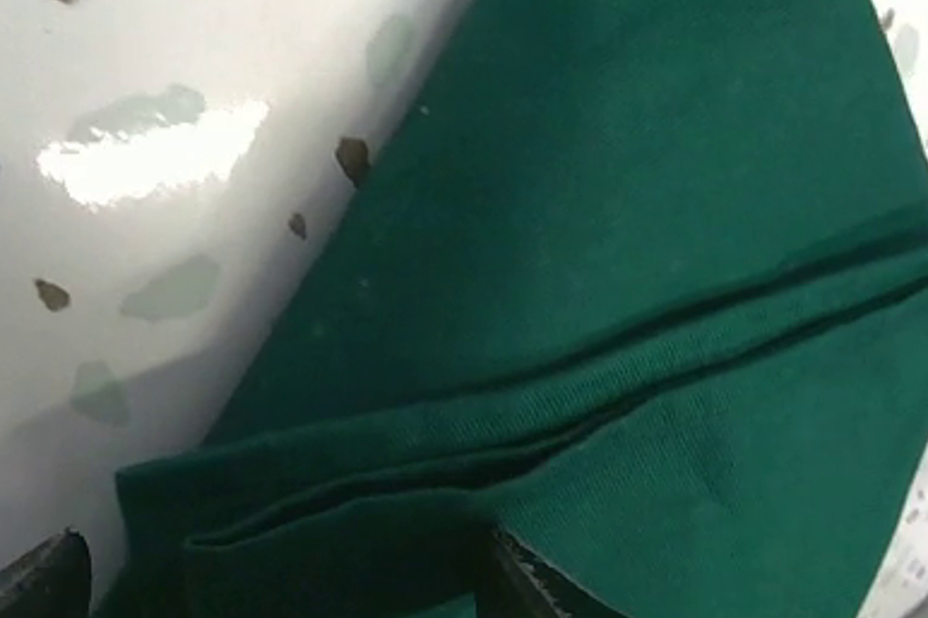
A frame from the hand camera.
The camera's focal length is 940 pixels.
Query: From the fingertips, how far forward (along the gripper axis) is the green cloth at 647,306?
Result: Roughly 3.5 cm.
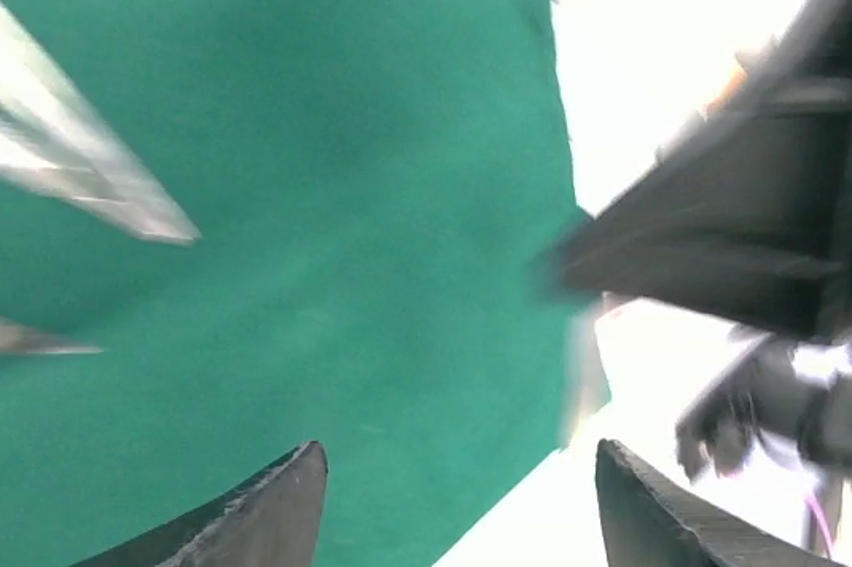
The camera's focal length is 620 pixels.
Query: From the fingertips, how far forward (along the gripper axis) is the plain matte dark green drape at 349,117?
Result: Roughly 13.4 cm.
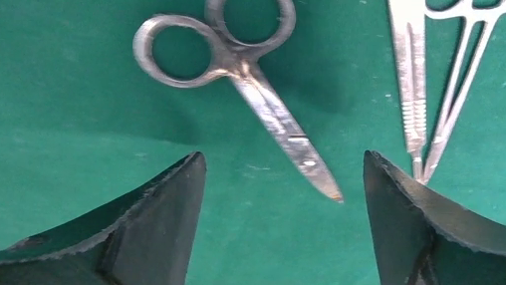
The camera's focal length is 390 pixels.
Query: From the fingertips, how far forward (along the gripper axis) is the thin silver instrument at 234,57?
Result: Roughly 2.0 cm.
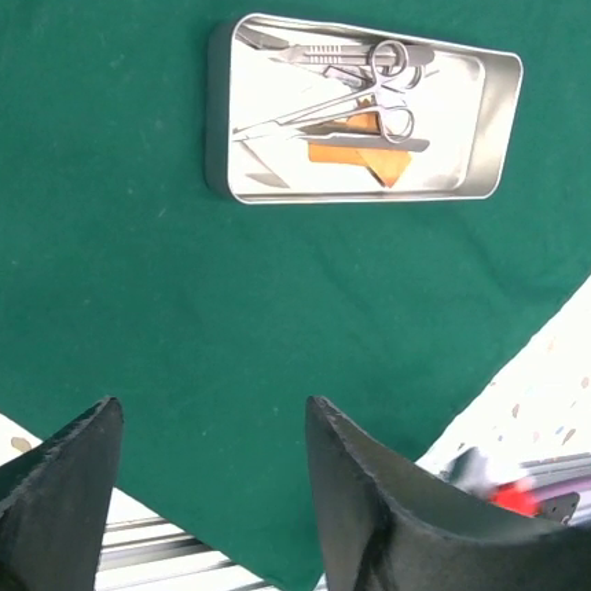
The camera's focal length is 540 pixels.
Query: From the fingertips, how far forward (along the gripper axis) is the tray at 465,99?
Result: Roughly 25.4 cm.
